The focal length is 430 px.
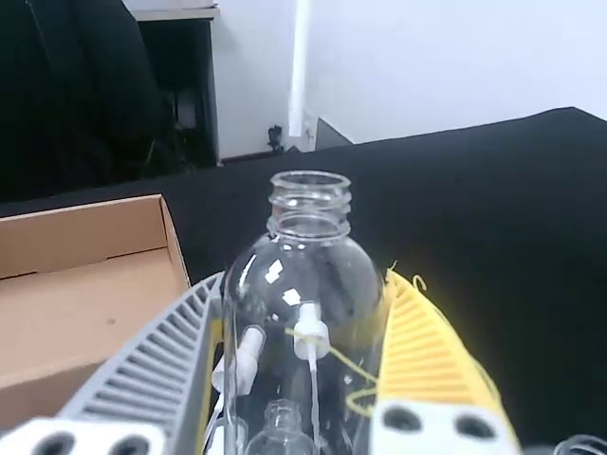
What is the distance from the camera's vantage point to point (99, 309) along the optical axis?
1.106 feet

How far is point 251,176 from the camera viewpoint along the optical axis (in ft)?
1.737

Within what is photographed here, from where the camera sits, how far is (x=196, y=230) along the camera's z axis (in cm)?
42.9

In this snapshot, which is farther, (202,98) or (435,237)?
(202,98)

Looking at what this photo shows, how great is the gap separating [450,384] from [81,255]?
36.1 cm

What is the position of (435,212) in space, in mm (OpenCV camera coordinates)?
(152, -9, 459)

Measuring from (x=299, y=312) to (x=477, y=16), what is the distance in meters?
0.885

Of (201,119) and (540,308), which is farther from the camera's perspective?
(201,119)

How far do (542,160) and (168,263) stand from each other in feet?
1.628

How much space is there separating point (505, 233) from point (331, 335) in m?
0.380

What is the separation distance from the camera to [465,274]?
372 mm

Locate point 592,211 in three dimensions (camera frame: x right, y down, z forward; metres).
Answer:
(0.320, -0.010, 0.462)

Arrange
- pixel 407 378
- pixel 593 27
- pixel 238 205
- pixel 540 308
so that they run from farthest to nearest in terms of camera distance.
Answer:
pixel 593 27 → pixel 238 205 → pixel 540 308 → pixel 407 378

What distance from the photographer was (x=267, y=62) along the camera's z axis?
5.163ft

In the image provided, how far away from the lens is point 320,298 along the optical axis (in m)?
0.106

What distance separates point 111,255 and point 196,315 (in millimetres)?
310

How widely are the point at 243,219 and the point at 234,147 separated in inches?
50.52

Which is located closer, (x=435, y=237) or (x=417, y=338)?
(x=417, y=338)

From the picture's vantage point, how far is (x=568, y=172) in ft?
1.786

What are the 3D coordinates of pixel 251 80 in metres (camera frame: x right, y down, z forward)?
(-0.150, -0.517, 1.581)

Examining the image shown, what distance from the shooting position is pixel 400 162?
22.35 inches

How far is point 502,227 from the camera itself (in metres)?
0.436

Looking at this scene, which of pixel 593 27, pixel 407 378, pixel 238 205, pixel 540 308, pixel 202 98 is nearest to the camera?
pixel 407 378
